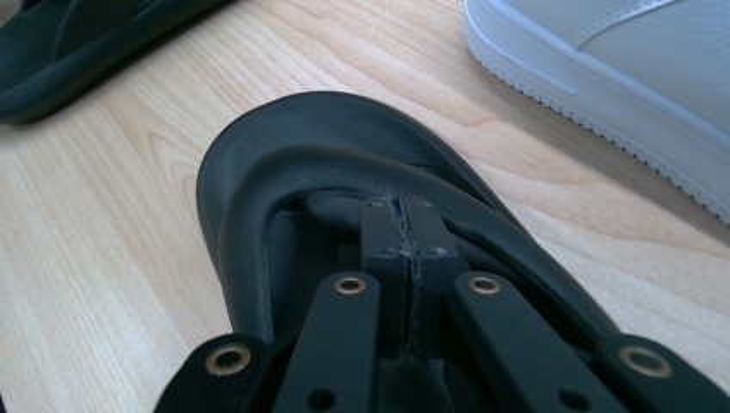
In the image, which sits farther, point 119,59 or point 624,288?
point 119,59

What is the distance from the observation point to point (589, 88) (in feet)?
0.492

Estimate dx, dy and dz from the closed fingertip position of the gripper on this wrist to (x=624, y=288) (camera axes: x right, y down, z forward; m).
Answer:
(0.089, 0.024, 0.028)

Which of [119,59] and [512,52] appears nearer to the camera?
[512,52]

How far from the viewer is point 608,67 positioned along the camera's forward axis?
0.452 ft

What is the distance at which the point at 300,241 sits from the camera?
0.143 metres

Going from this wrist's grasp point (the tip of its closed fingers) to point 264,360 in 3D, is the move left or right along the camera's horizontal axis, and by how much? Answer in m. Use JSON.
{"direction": "left", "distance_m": 0.024}

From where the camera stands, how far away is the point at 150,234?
0.194 meters

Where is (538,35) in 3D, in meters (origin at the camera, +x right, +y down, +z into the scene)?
(0.071, -0.070, 0.152)

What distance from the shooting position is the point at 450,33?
21.3cm

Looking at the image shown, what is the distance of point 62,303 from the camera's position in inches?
7.37

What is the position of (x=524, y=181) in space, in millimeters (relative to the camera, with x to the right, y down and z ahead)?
(71, -11, 166)

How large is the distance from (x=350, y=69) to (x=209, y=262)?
130 millimetres

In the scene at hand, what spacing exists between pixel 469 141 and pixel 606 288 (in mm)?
84

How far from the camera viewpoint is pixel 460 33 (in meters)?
0.211

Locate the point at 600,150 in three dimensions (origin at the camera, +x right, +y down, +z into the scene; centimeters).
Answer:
(10.5, -2.5, 16.5)

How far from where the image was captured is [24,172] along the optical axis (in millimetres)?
234

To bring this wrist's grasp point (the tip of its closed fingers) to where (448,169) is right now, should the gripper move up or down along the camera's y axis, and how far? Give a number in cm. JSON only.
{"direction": "up", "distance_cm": 2.3}

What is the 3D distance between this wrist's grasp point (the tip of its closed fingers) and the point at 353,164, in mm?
29

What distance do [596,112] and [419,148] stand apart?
75 millimetres

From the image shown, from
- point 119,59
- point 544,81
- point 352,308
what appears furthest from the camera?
point 119,59

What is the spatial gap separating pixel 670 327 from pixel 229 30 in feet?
0.939

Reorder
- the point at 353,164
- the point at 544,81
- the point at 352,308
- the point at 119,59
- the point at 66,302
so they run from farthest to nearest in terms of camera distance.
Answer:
the point at 119,59
the point at 66,302
the point at 544,81
the point at 353,164
the point at 352,308

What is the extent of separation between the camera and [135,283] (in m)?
0.184

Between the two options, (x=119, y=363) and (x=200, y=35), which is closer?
(x=119, y=363)

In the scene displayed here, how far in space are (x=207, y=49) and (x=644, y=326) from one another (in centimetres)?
28.0
